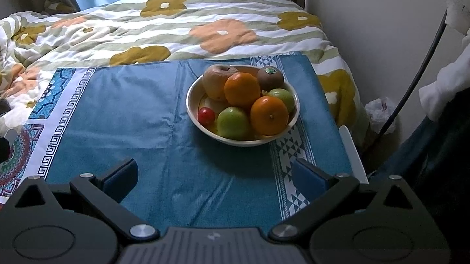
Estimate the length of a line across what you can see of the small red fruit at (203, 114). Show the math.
True span ≈ 3.5 cm
Endpoints: (198, 109), (212, 123)
Apparent span = √((212 − 198)² + (123 − 109)²) = 20 px
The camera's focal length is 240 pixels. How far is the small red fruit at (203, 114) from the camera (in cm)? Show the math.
Depth = focal length × true span / apparent span = 240 × 3.5 / 20 = 42.0 cm
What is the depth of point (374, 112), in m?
0.812
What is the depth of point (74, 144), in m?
0.411
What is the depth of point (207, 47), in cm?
99.6
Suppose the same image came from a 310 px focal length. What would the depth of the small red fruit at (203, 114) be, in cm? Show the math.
Depth = focal length × true span / apparent span = 310 × 3.5 / 20 = 54.2 cm
